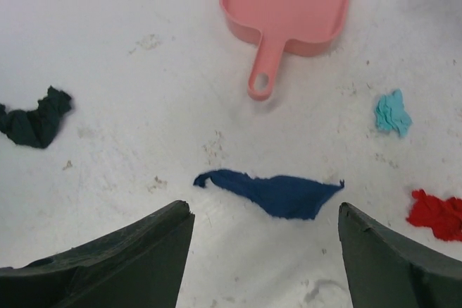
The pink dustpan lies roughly 27.8 centimetres from the fingertips.
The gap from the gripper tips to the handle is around 20.1 centimetres.
